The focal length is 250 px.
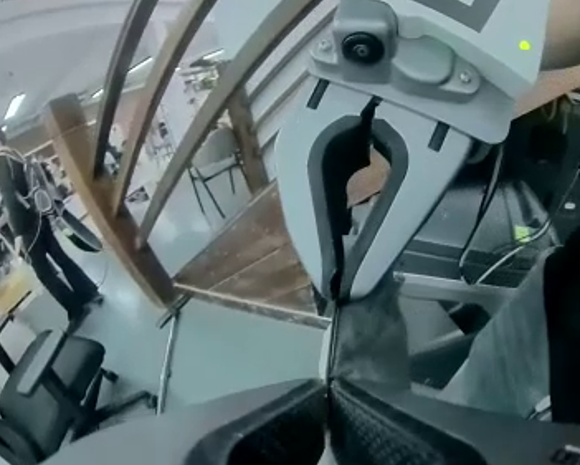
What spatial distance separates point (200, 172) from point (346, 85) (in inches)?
95.95

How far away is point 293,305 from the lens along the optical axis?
48.42 inches

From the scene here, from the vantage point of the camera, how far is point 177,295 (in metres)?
1.66

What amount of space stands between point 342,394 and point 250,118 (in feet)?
7.91

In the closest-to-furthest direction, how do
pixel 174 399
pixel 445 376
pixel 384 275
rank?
pixel 384 275 → pixel 445 376 → pixel 174 399

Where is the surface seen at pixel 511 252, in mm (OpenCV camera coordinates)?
(516, 36, 453)

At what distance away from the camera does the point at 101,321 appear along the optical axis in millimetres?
1636

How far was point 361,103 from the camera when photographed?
4.73 inches

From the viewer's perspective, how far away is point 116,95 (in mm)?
754

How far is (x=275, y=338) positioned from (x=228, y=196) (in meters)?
1.98

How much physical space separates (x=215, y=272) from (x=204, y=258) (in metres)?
0.10

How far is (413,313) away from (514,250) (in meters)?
0.34

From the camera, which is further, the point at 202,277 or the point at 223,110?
the point at 202,277

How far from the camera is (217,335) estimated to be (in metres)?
1.36

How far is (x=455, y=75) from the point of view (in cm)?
9.2

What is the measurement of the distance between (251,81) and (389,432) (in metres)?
2.35

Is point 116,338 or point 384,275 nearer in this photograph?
point 384,275

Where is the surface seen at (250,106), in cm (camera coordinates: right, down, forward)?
(-36.4, -111.0, 213.0)

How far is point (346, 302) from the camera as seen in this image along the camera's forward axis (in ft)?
0.41

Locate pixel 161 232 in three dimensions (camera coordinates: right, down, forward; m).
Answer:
(-1.418, -0.017, 2.658)

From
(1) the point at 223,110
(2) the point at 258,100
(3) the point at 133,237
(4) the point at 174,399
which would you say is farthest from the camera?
(2) the point at 258,100

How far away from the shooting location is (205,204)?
271.2 cm

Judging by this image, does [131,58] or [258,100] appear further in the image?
[258,100]
